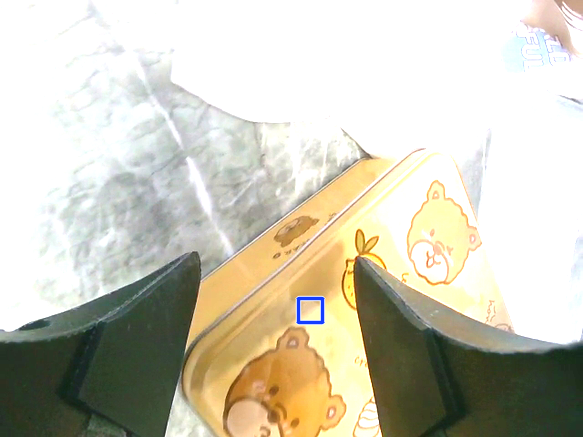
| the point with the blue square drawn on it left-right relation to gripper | right |
